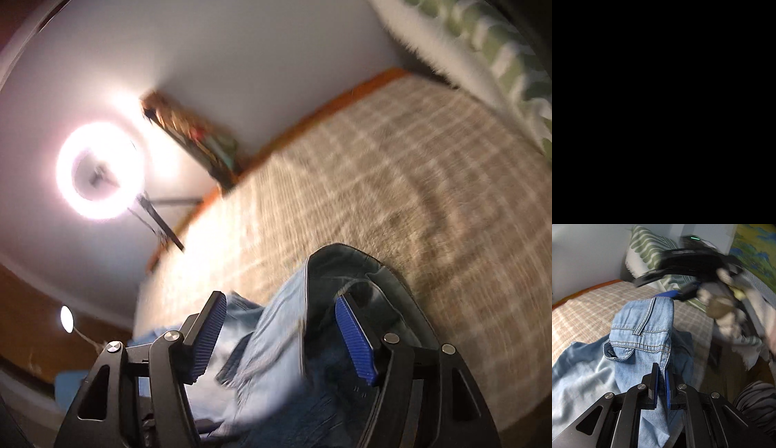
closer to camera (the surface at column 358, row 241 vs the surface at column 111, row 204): The surface at column 358, row 241
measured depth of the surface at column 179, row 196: 24.8 inches
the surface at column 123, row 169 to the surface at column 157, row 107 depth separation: 4.6 inches
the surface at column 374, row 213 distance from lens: 8.7 inches
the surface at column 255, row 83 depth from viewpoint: 15.9 inches
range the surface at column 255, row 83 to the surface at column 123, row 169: 16.9 inches
